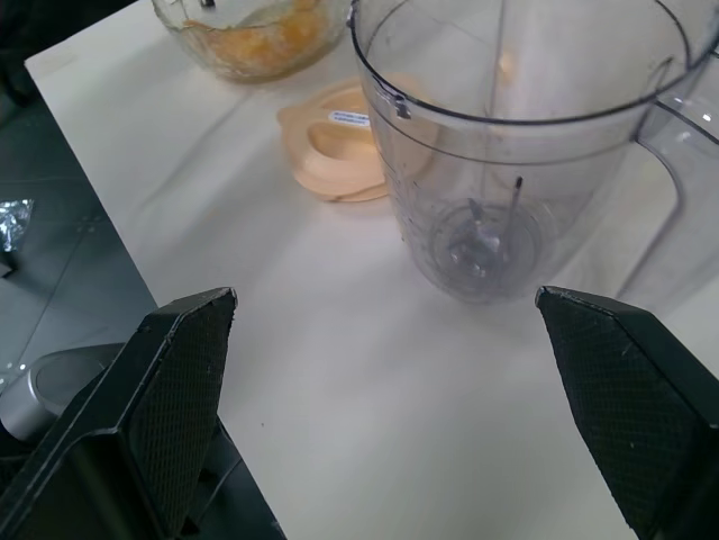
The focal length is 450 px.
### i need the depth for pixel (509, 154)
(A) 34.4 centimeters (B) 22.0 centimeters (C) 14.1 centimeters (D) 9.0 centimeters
(C)

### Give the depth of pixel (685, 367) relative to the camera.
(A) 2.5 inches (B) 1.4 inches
(A)

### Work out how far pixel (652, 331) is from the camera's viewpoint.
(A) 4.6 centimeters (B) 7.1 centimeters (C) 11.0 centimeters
(B)

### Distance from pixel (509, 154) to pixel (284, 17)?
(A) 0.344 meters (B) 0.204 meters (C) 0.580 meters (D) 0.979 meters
(A)

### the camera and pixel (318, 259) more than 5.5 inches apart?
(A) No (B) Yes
(B)

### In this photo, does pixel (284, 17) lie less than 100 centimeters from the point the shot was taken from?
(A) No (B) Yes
(B)

